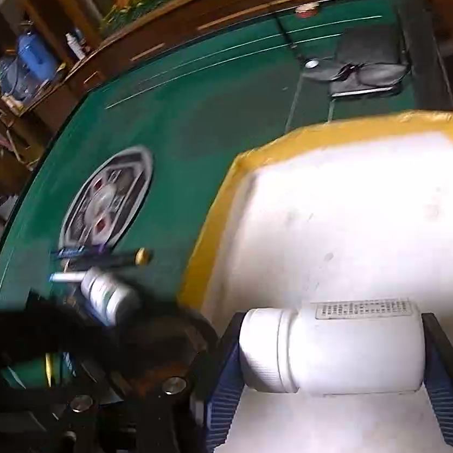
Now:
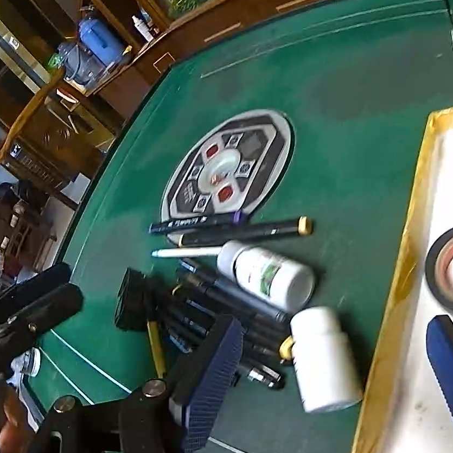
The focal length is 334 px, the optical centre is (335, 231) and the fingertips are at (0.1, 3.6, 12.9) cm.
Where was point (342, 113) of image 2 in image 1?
[197, 150]
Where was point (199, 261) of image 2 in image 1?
[76, 285]
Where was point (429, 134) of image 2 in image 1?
[231, 175]
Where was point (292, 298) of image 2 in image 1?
[118, 317]
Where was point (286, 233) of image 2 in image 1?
[128, 262]
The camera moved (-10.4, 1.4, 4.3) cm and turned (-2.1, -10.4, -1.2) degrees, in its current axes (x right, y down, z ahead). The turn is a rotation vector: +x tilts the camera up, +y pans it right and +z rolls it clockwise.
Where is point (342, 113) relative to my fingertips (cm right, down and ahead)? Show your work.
Match in image 1: (197, 150)
Lens distortion: too large to triangulate
Depth: about 33.2 cm
Right of the camera: about 0.7 cm
Down from the camera: about -12.2 cm
Offset = (right, down, depth) - fingertips = (0.7, -12.2, 33.2) - (0.1, 3.6, 12.9) = (0.6, -15.8, 20.3) cm
Between the fingers? no
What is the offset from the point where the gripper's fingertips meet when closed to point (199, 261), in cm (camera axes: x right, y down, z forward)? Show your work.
Match in image 1: (76, 285)
Lens distortion: too large to triangulate
Depth: about 30.4 cm
Right of the camera: about -13.1 cm
Down from the camera: about 2.9 cm
Offset = (right, down, depth) - fingertips = (-13.1, 2.9, 30.4) - (0.1, 3.6, 12.9) = (-13.2, -0.7, 17.5) cm
Between the fingers? no
